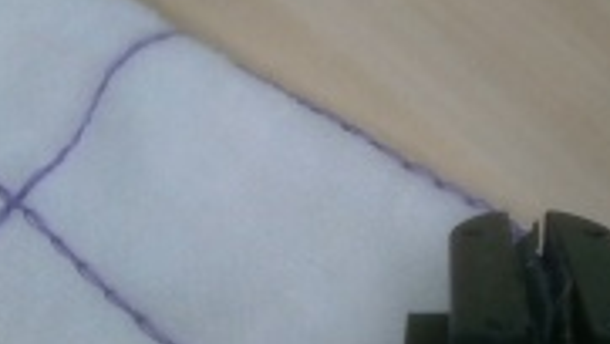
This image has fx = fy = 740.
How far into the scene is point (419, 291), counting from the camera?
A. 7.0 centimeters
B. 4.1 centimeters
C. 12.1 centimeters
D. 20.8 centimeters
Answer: C
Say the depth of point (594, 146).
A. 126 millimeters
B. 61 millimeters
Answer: A
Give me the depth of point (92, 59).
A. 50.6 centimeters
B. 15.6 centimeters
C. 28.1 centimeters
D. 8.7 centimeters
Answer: B
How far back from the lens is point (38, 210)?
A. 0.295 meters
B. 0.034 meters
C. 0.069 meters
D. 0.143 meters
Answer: D
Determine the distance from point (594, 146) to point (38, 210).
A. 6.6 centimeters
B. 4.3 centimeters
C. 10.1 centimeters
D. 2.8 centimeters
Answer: C
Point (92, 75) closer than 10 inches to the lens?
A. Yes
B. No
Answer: A
